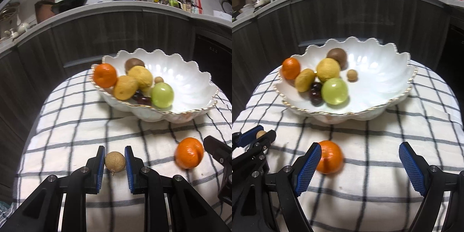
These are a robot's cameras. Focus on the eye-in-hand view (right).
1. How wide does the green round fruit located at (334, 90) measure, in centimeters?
4.9 centimeters
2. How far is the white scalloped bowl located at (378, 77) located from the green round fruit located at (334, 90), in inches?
5.1 inches
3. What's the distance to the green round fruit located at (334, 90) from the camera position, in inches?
7.9 inches
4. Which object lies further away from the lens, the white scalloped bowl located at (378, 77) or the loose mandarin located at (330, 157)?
the white scalloped bowl
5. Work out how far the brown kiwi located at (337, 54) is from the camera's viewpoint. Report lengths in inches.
10.9 inches
